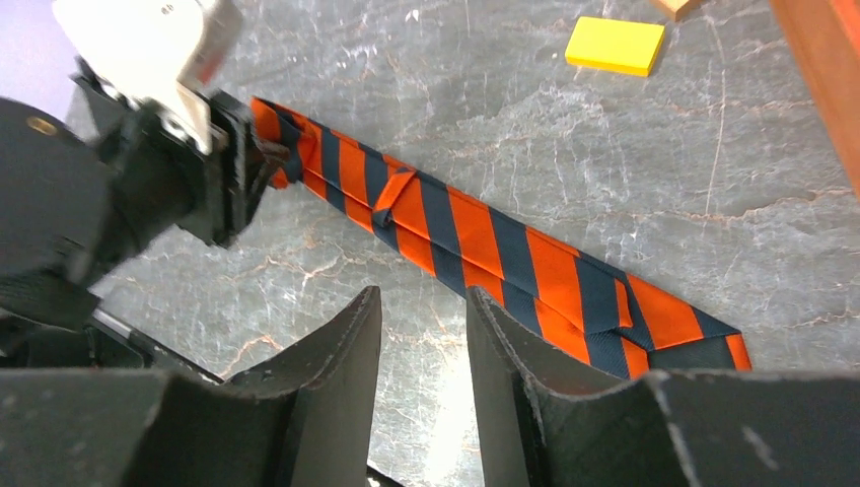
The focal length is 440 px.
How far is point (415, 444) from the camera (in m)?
0.286
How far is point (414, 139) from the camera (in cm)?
32.3
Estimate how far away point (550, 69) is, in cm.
28.4
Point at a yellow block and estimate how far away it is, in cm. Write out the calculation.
Position in the image: (614, 45)
Edges: (570, 39), (658, 51)
Size in pixels = √((658 - 570)² + (51 - 39)²) = 89 px
Real size ≈ 5.1 cm
Distance from the camera = focal length × real size / size in pixels = 440 × 5.1 / 89 = 25.2 cm
